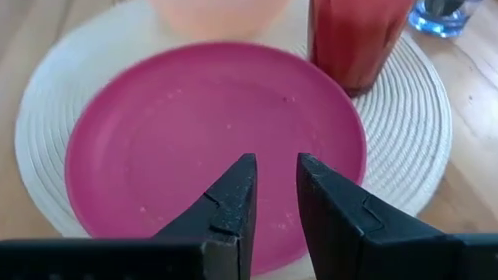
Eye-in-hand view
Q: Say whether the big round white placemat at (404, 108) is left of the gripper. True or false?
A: false
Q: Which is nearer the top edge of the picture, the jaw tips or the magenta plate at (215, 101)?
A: the magenta plate at (215, 101)
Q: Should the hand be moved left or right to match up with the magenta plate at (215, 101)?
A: left
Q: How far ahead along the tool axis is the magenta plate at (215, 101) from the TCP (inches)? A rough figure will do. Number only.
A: 7
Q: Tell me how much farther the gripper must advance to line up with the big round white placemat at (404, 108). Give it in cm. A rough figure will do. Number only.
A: 17
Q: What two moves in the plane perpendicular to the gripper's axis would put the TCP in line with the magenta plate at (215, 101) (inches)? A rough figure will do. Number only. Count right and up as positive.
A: -2, -1
